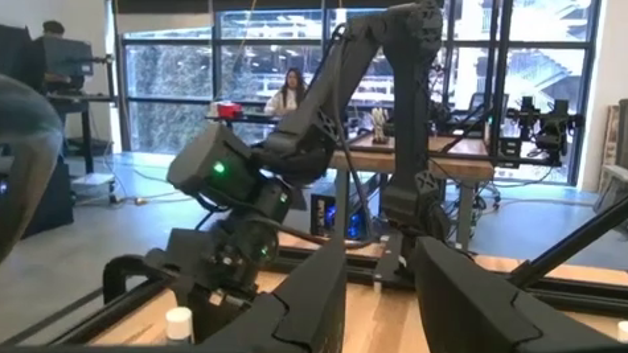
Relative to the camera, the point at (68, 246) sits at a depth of 3.21 meters.
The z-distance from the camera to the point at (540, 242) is 3.06 meters.
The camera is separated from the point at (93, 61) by 4.45 meters.
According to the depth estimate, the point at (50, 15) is 4.70 meters from the camera.
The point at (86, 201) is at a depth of 4.30 meters.
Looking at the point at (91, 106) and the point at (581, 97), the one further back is the point at (91, 106).
